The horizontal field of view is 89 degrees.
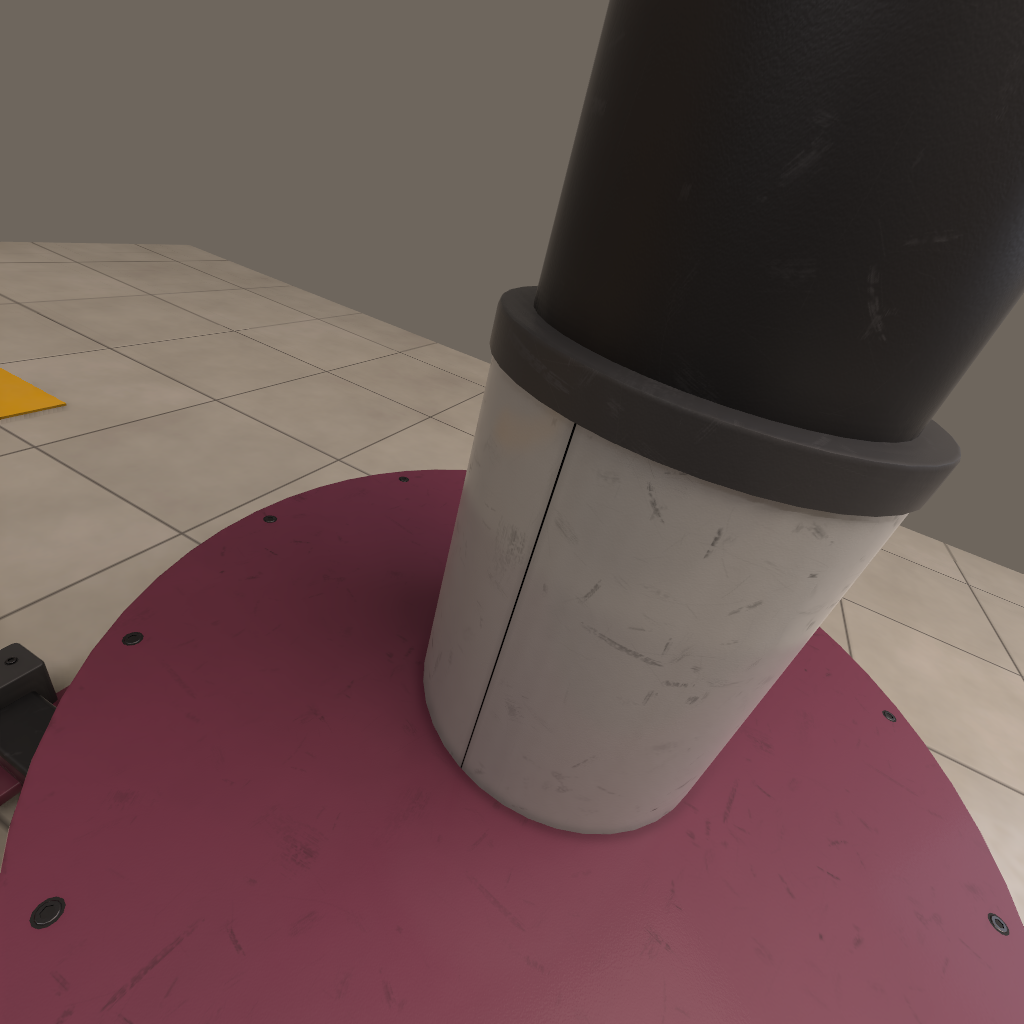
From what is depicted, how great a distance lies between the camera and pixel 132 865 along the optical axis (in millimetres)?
179

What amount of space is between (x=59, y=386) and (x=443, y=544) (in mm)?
951

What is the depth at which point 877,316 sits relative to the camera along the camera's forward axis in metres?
0.117

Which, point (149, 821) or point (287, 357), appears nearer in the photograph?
point (149, 821)

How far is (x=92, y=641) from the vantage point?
525mm

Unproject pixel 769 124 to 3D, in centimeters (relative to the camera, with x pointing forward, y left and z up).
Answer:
(10.7, -5.3, 8.0)

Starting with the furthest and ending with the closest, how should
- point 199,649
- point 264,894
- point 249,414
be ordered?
1. point 249,414
2. point 199,649
3. point 264,894

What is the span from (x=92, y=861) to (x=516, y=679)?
0.158 metres

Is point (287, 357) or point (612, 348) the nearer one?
point (612, 348)

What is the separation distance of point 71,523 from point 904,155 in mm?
842

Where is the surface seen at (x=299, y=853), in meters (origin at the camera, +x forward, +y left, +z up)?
(0.194, 0.080, -0.129)

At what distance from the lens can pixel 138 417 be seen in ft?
2.901

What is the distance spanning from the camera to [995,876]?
0.840 ft

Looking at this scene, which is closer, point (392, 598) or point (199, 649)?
point (199, 649)

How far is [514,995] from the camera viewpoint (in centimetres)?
17.5

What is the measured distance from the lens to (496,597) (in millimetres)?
188

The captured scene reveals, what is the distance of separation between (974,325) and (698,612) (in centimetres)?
9.9

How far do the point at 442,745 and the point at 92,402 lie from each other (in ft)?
3.254

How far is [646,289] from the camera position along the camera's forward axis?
0.431 feet

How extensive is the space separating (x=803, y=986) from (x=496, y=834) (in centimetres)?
12.9

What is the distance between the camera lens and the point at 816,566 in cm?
14.8

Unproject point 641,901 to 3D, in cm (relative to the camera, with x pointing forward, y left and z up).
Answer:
(20.8, -5.2, -15.8)

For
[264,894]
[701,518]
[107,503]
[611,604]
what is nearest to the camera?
[701,518]
